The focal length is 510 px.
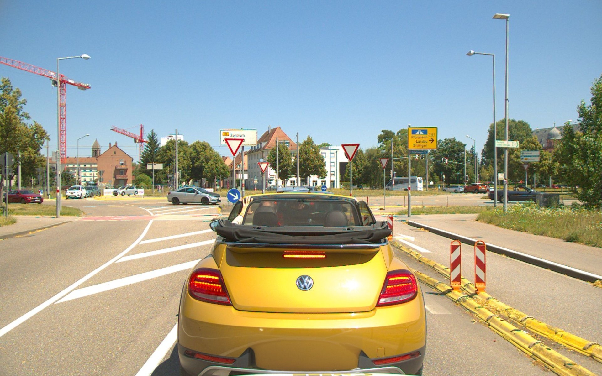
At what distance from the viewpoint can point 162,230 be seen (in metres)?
18.0

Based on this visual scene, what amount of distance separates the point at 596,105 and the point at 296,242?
24964mm

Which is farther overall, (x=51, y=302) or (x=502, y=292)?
(x=502, y=292)

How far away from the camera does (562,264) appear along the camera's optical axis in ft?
31.5

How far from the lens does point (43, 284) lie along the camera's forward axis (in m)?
8.30

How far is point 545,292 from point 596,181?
18.6 meters

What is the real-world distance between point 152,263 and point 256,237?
7.29 m

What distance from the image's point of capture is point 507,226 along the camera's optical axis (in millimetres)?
17259

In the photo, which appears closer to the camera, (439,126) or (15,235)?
(15,235)

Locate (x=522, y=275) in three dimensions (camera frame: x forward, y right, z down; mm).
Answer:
(9027, 3857, 1539)

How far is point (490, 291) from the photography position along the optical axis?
7.57 m

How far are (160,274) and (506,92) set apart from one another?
1697 cm

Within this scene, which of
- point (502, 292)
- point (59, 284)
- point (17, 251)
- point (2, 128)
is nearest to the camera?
point (502, 292)

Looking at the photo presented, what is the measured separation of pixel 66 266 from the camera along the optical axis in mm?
10152

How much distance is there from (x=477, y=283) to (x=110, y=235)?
13.3 meters

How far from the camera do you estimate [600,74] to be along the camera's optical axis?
77.3 feet

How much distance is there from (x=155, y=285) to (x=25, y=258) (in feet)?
18.1

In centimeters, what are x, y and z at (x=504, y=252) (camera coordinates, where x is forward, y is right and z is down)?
(1212, 475, 153)

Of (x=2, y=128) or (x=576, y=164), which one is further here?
(x=2, y=128)

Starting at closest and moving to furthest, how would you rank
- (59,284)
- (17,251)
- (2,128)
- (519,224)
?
1. (59,284)
2. (17,251)
3. (519,224)
4. (2,128)

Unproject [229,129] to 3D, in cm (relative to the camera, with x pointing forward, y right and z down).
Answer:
(2537, -386, -265)

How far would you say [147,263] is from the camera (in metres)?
10.2

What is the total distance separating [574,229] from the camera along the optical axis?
1328 centimetres
